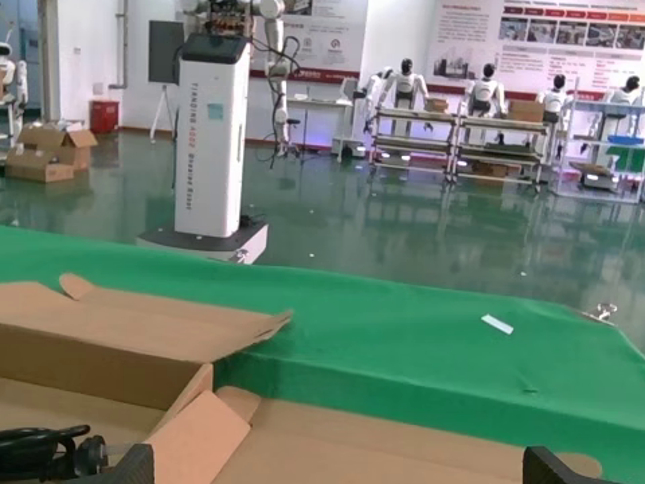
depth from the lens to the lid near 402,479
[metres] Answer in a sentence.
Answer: The camera is separated from the lid near 402,479 by 0.39 m.
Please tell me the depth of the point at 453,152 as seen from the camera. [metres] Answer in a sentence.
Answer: The distance from the camera to the point at 453,152 is 5.84 m.
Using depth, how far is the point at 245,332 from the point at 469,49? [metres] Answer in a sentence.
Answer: Taking depth into account, the point at 245,332 and the point at 469,49 are 6.36 m apart.
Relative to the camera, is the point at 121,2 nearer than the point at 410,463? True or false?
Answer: False
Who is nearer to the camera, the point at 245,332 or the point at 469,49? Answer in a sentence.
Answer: From the camera's viewpoint, the closer of the point at 245,332 and the point at 469,49 is the point at 245,332.
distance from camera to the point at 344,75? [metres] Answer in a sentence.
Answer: The distance from the camera to the point at 344,75 is 6.33 m.
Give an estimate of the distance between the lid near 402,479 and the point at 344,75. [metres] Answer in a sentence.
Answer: From the lid near 402,479 to the point at 344,75 it is 6.33 m.
